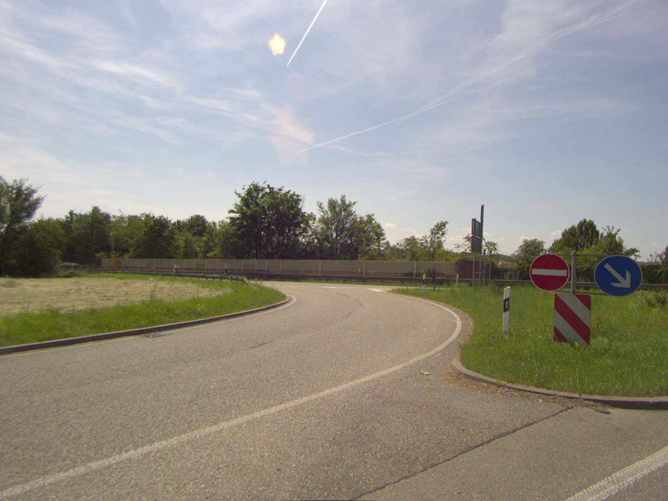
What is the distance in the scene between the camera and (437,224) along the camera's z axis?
42367 mm

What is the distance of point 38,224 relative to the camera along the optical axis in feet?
110

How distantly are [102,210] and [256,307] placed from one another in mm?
67406

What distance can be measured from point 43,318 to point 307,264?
115 ft

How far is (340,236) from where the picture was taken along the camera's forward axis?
167 feet

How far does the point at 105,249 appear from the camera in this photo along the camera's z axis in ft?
218

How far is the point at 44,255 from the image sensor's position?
33.5 m

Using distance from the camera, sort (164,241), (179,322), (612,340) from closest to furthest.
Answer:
(612,340) → (179,322) → (164,241)

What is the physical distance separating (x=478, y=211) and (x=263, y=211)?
3041 cm

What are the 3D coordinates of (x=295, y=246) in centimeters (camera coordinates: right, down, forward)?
(-430, -42, 4568)

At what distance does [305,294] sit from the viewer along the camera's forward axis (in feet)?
61.3

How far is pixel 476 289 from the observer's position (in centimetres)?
1848

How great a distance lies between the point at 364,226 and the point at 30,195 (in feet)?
117

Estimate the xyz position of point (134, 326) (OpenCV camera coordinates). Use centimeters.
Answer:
(-420, 154, 865)

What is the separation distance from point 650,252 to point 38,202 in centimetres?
5198

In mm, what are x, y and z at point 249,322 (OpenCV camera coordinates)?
(-1991, 1649, 9741)

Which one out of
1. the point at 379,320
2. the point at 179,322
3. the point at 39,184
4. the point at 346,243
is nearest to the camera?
the point at 179,322

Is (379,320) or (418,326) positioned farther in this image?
(379,320)

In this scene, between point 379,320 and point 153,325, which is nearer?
point 153,325

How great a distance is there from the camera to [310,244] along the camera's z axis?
158ft

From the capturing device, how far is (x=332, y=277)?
40383 millimetres

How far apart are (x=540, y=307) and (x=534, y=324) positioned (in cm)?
404

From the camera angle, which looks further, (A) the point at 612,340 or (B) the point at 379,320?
(B) the point at 379,320
